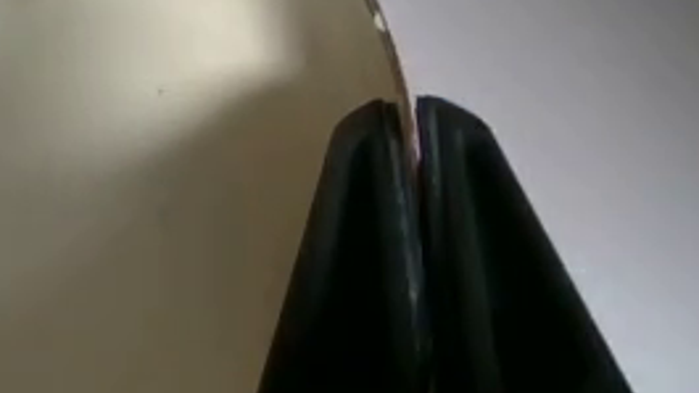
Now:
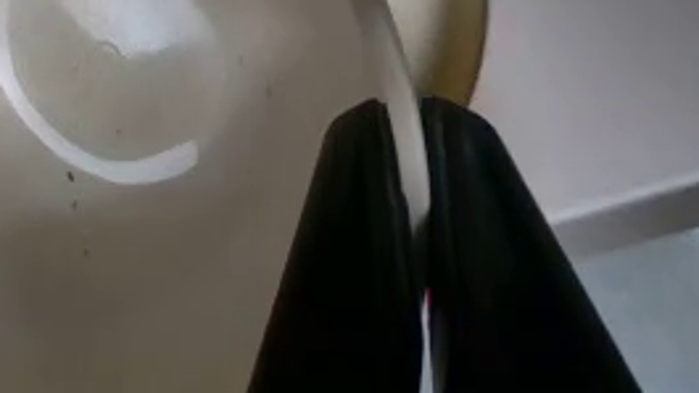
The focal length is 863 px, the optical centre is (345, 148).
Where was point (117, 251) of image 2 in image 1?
out of view
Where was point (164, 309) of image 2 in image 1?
out of view
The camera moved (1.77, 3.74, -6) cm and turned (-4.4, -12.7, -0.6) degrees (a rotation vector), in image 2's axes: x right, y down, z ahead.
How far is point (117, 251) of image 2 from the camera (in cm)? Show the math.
Same point in image 1: out of view, so can't triangulate
Depth ≈ 17.7 cm
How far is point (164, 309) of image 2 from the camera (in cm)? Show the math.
Same point in image 1: out of view, so can't triangulate
Depth ≈ 17.0 cm
